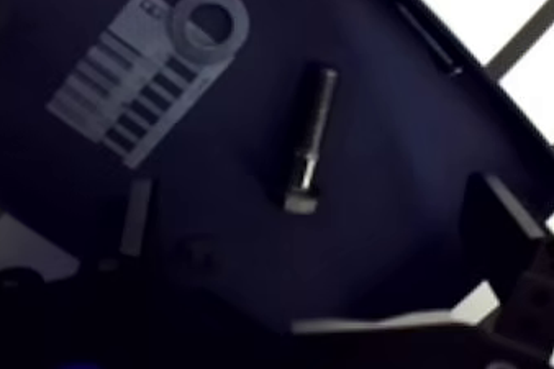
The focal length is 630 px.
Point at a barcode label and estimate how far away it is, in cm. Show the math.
Pixel: (133, 87)
Edge pixels: (90, 139), (173, 39)
Apparent span = √((173 − 90)² + (139 − 39)²) = 130 px
Actual span ≈ 4.2 cm
Depth = focal length × actual span / apparent span = 630 × 4.2 / 130 = 20.4 cm
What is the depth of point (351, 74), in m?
0.196
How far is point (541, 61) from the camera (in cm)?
20.4
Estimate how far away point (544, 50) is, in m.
0.202
